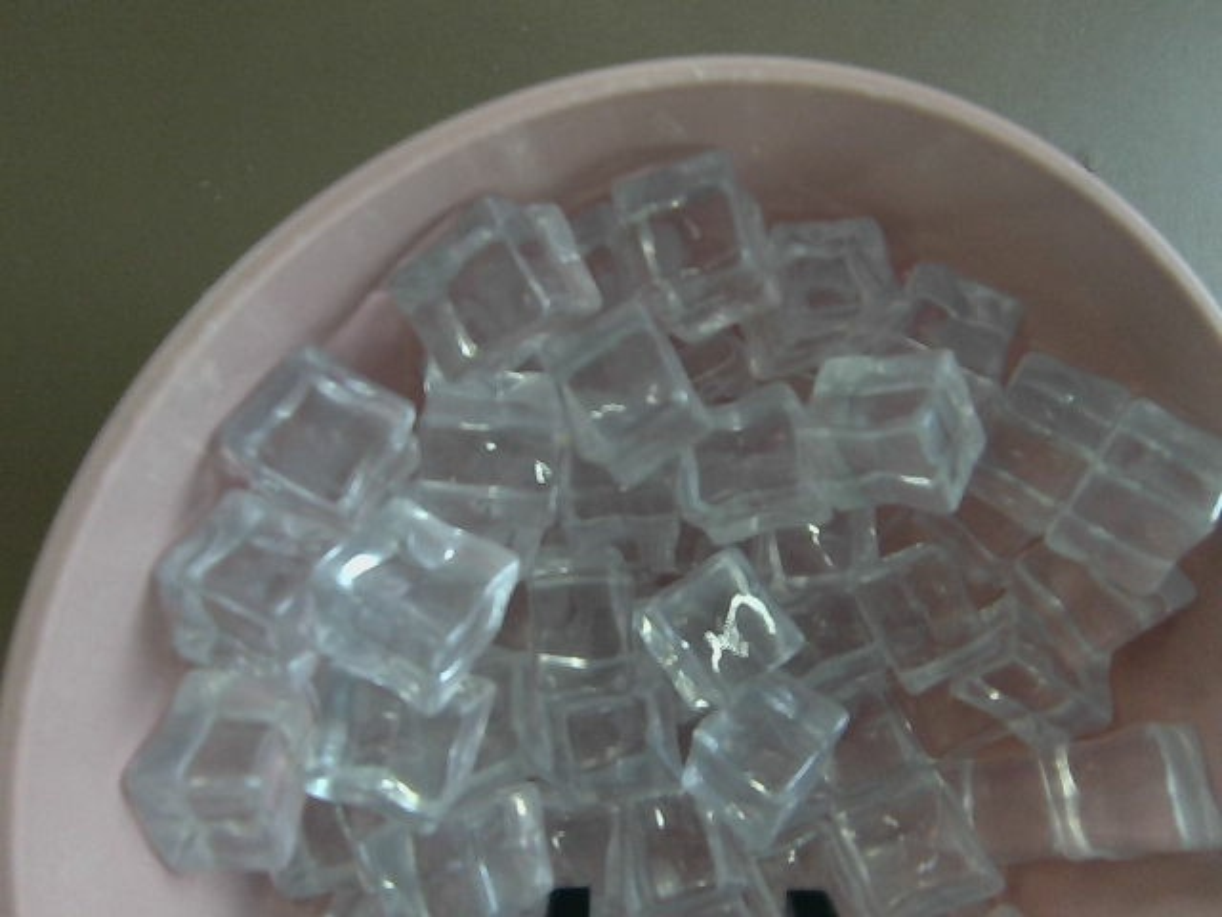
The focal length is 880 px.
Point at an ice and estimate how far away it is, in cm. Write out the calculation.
Position in the image: (319, 440)
Opposite edges: (248, 398), (396, 482)
Size in the image = √((396 − 248)² + (482 − 398)²) = 170 px
Real size ≈ 2.6 cm
Distance from the camera = focal length × real size / size in the image = 880 × 2.6 / 170 = 13.5 cm
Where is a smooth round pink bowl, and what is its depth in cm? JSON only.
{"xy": [965, 191], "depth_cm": 14.8}
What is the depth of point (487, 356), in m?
0.15
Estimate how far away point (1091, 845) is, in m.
0.17
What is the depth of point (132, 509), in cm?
11.9
